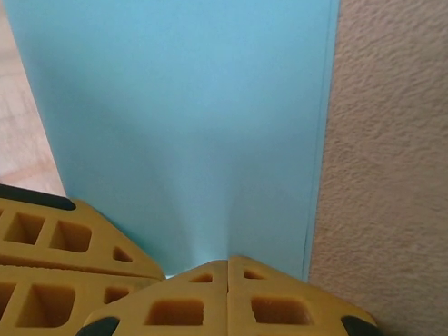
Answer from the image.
Q1. Which way is the blue paper at column 175, row 48 from the fingertips, left or right, and how far?
A1. Left by 13 mm

Q2. Which way in the onboard image, up or down, gets the tool pointing at the blue paper at column 175, row 48?
A2. Up

Q3. Looking down the gripper's axis, how far ahead of the tips is the blue paper at column 175, row 48?
A3. Approximately 10 mm

